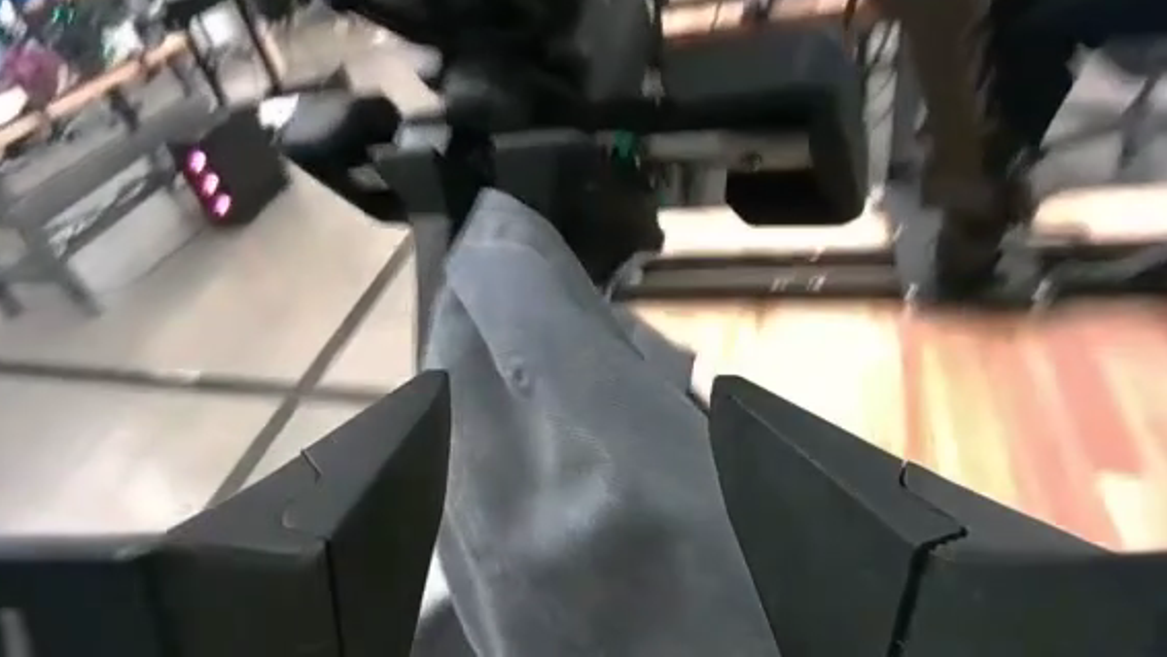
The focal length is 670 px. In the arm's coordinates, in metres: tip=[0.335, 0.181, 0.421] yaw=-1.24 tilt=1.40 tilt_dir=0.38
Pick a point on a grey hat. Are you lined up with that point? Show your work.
Grey hat: at (560, 410)
Going straight down, the gripper lands at: (653, 597)
Gap right in the picture ≈ -0.011 m
Gap up in the picture ≈ 0.027 m
Picture right, in the arm's axes = (cos(yaw), sin(yaw)) = (cos(-1.24), sin(-1.24)) = (0.325, -0.946)
Picture up, in the arm's axes = (-sin(yaw), cos(yaw)) = (0.946, 0.325)
Move = gap right × picture right + gap up × picture up = -0.011 × (0.325, -0.946) + 0.027 × (0.946, 0.325) = (0.022, 0.019) m
New position = tip + move = (0.335, 0.181) + (0.022, 0.019) = (0.357, 0.200) m
Distance to move = √(0.022² + 0.019²) = 0.029 m
Lined up (within 0.02 m)? 0.029 ≥ 0.02, so no
